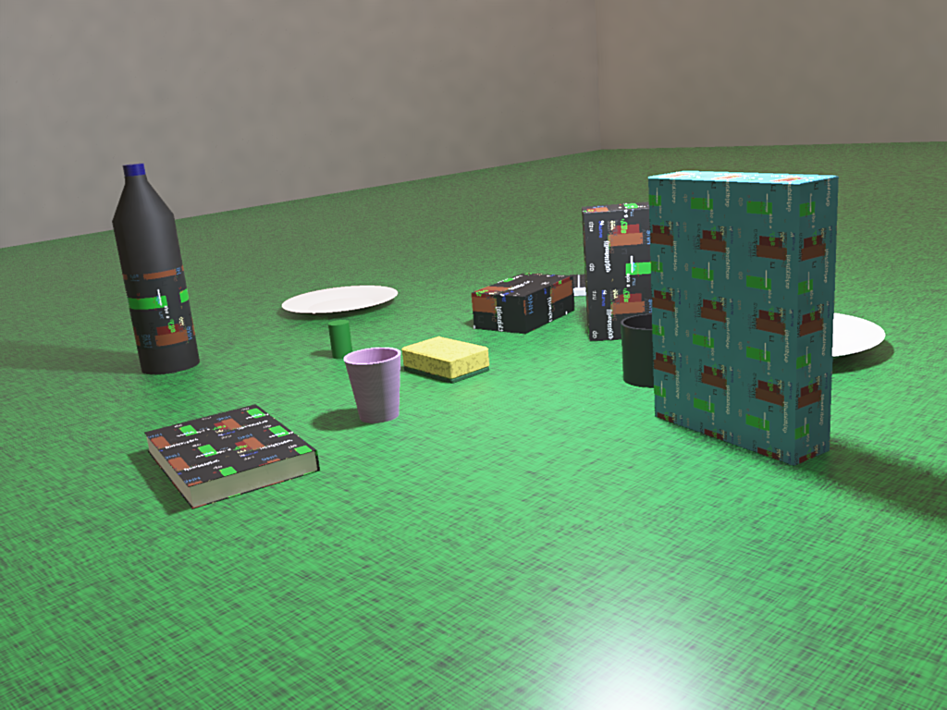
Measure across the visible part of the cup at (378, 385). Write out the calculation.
True span ≈ 5.7 cm
Edge pixels: (350, 385), (399, 385)
Apparent span = 399 - 350 = 49 px
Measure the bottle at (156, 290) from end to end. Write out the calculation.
True span ≈ 31.1 cm
Edge pixels: (132, 164), (173, 372)
Apparent span = √((173 - 132)² + (372 - 164)²) = 212 px
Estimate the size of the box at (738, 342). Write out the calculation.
True span ≈ 27.3 cm
Edge pixels: (735, 445), (743, 173)
Apparent span = √((743 - 735)² + (445 - 173)²) = 272 px
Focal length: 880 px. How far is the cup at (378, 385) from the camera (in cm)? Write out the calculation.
Depth = focal length · true span / apparent span = 880 · 5.7 / 49 = 102.4 cm
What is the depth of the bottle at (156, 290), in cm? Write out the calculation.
Depth = focal length · true span / apparent span = 880 · 31.1 / 212 = 129.1 cm
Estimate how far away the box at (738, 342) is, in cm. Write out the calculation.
Depth = focal length · true span / apparent span = 880 · 27.3 / 272 = 88.3 cm
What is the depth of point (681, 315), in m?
0.93
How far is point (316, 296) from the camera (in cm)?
174.8
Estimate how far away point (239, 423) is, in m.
1.02
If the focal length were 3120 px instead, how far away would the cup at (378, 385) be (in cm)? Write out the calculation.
Depth = focal length · true span / apparent span = 3120 · 5.7 / 49 = 362.9 cm
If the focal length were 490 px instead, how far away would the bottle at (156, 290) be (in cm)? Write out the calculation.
Depth = focal length · true span / apparent span = 490 · 31.1 / 212 = 71.9 cm
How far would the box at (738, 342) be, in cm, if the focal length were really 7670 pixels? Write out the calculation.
Depth = focal length · true span / apparent span = 7670 · 27.3 / 272 = 769.8 cm
